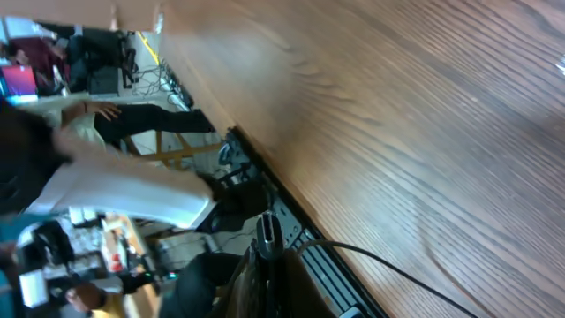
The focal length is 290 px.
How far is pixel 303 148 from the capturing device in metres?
0.454

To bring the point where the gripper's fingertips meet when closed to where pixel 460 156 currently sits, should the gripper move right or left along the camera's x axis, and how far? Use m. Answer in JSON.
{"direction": "right", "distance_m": 0.184}

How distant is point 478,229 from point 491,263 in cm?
3.6

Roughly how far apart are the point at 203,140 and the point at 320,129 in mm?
2066

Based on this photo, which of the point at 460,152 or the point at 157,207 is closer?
the point at 460,152

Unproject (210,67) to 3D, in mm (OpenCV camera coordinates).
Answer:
(-148, -193, 610)

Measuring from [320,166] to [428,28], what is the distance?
0.224 meters

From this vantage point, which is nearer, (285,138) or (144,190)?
(144,190)

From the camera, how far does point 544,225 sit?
0.251 m

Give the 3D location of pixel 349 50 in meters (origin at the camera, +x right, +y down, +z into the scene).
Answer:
(0.088, -0.135, 0.360)

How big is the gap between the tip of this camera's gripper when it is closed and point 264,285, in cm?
2.6

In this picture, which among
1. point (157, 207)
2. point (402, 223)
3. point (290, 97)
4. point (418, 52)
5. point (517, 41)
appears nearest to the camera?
point (517, 41)

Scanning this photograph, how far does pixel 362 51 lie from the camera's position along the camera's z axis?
1.140ft

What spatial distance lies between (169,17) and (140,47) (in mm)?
2977

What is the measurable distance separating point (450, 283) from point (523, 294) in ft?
0.213

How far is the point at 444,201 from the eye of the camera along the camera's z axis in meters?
0.310

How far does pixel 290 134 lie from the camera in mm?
470

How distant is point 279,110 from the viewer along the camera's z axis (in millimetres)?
478

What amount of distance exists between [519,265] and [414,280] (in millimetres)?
114

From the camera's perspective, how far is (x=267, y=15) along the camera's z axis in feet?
1.493

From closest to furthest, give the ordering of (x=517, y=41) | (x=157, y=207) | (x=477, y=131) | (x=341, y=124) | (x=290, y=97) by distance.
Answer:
(x=517, y=41)
(x=477, y=131)
(x=157, y=207)
(x=341, y=124)
(x=290, y=97)

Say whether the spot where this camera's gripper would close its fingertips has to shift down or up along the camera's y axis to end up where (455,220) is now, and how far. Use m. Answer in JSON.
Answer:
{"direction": "down", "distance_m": 0.032}

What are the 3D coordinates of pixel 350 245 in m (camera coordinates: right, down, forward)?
(0.104, 0.128, 0.419)

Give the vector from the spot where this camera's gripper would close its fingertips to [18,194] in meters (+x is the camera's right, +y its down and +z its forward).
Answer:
(-0.187, -0.008, 0.108)

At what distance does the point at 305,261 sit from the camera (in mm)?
475

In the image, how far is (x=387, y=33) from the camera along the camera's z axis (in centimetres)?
31.9

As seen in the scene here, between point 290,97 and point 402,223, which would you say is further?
point 290,97
